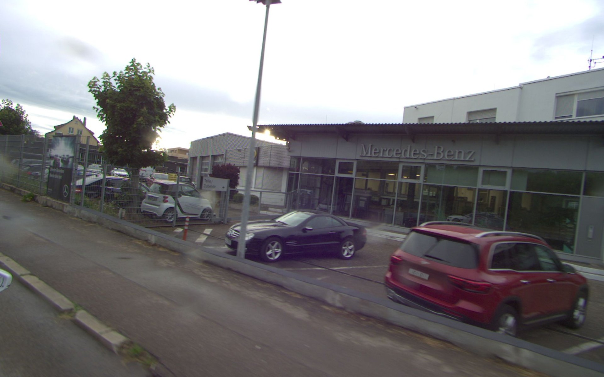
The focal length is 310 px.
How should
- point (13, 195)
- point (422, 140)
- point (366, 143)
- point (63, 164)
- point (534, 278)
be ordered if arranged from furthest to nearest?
1. point (366, 143)
2. point (422, 140)
3. point (13, 195)
4. point (63, 164)
5. point (534, 278)

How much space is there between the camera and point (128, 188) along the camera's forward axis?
11.5 metres

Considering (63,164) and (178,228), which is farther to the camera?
(178,228)

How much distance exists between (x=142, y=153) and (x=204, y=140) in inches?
1195

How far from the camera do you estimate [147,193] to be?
1266 cm

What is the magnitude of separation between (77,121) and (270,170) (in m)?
72.5

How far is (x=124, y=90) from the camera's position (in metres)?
10.7

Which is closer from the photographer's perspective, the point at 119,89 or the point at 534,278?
the point at 534,278

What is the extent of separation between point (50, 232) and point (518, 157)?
16.1m

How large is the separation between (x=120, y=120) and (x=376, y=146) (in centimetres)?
1170

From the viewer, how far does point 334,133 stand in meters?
17.6

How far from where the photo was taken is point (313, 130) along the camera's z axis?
707 inches

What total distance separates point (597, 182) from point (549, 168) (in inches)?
132

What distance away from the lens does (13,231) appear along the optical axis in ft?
19.7

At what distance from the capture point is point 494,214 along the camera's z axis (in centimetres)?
1376

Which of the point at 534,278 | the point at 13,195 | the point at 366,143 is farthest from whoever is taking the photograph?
the point at 366,143

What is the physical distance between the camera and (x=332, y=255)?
9.89 meters

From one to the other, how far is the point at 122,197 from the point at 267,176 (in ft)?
49.9

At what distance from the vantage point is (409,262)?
16.2 ft

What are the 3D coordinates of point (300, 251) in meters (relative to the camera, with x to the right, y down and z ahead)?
(-0.07, 1.47, 8.68)

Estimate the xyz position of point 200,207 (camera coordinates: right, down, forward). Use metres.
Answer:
(-4.46, 0.44, 13.45)

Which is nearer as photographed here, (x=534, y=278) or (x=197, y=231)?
(x=534, y=278)

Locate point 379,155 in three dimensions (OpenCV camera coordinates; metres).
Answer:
(3.98, -2.08, 16.28)
